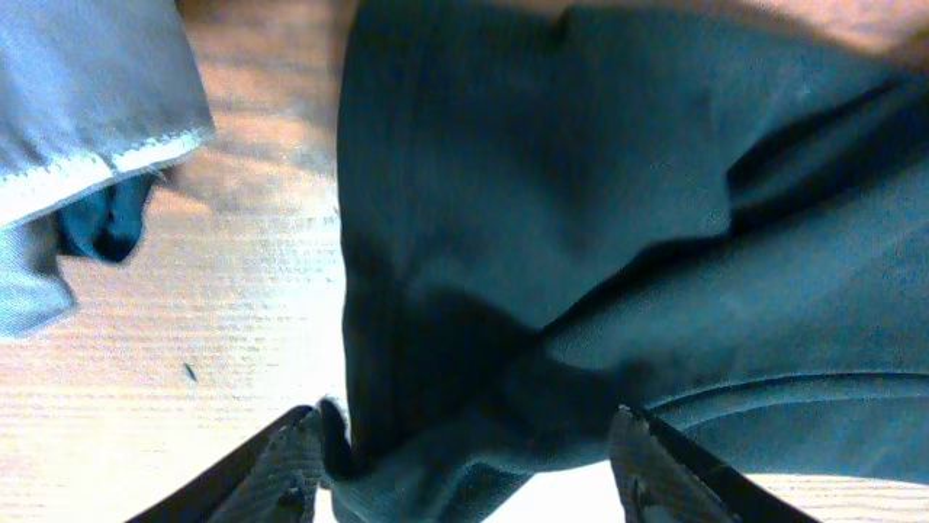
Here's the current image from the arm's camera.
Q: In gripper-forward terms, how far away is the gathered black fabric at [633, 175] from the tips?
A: 0.067 metres
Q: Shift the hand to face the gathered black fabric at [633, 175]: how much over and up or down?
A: 0.050 metres right, 0.034 metres up
